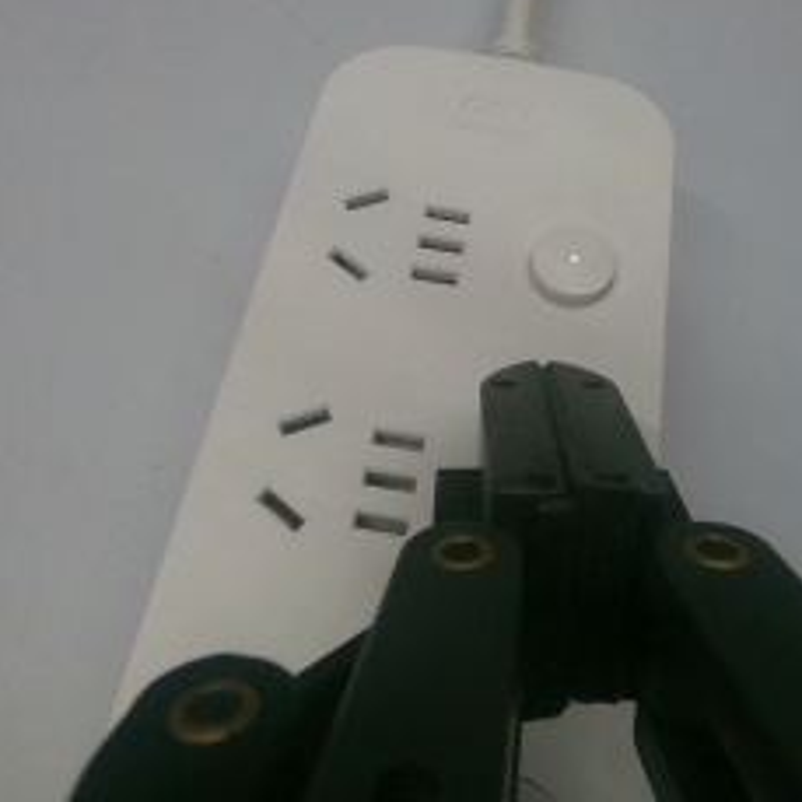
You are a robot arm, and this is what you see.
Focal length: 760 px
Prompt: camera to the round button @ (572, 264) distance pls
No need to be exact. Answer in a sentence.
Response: Seen from the camera, the round button @ (572, 264) lies at a depth of 13 cm.

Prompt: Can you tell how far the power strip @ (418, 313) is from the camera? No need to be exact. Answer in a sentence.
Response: The range from the camera to the power strip @ (418, 313) is 12 cm.

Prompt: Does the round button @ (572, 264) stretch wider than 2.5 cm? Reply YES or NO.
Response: NO

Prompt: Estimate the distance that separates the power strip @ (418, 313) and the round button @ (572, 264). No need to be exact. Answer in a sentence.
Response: distance from the power strip @ (418, 313) to the round button @ (572, 264) is roughly 3 cm

